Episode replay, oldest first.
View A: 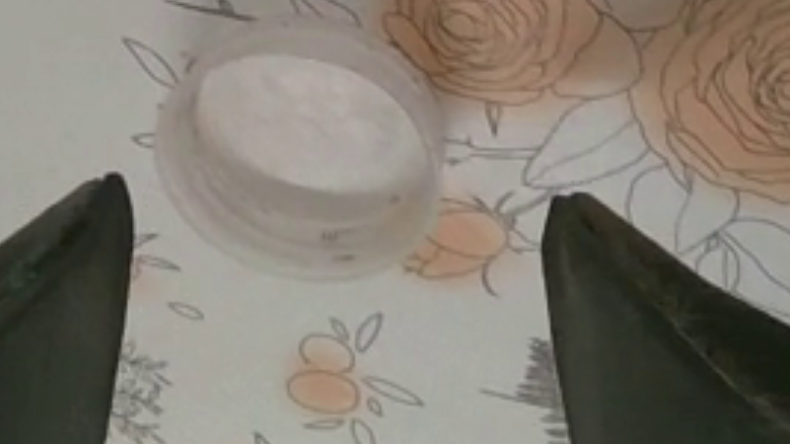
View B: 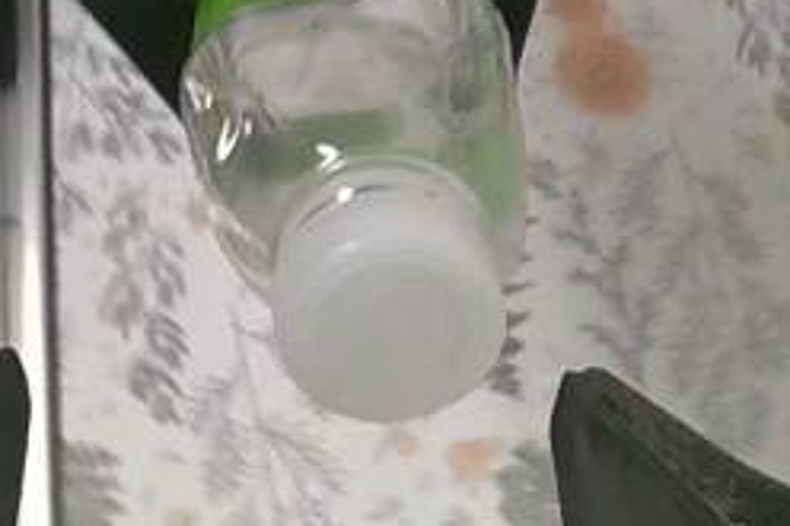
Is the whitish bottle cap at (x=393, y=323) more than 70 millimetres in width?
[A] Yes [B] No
[B]
